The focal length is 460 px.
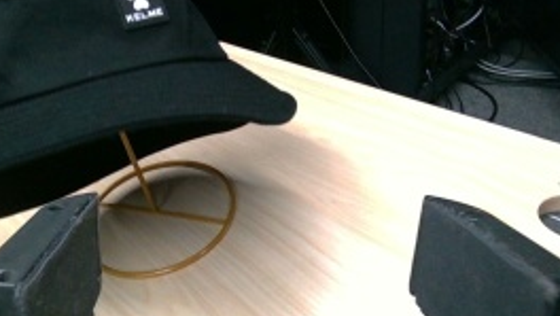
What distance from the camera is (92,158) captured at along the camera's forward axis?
1.472 feet

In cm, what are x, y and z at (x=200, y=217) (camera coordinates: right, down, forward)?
(-7.7, 5.7, 43.4)

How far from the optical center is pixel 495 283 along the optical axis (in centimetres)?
8.0

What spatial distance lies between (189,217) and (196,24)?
7.54 inches

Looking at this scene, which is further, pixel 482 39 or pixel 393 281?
pixel 482 39

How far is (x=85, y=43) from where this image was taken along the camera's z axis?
271mm

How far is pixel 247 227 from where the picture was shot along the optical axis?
16.51 inches

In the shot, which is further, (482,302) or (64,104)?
(64,104)

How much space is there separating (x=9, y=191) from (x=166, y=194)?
0.15 meters

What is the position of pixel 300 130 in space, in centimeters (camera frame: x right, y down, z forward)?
(2.0, -3.0, 52.6)

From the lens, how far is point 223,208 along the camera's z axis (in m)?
0.44

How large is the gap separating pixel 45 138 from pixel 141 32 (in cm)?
10.1

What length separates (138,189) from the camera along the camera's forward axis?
48.0 centimetres

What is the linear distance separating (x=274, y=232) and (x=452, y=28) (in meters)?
1.40

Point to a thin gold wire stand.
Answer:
[172, 219]

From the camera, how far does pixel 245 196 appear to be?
0.45 meters

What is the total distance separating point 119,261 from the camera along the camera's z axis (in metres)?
0.41

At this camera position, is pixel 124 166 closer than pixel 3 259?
No
